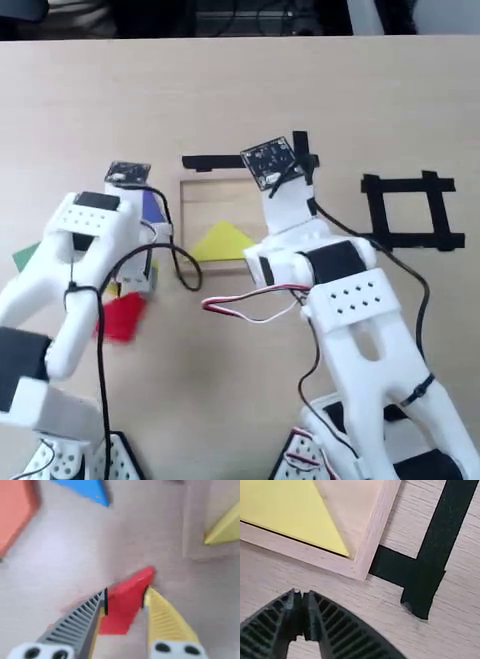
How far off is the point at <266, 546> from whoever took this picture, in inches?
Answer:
7.2 inches
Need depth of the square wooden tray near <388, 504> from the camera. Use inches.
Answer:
7.6 inches
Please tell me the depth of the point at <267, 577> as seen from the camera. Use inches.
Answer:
7.5 inches
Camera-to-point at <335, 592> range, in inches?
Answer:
7.8 inches
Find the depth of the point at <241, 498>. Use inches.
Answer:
7.0 inches
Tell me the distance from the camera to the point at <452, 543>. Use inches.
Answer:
8.1 inches
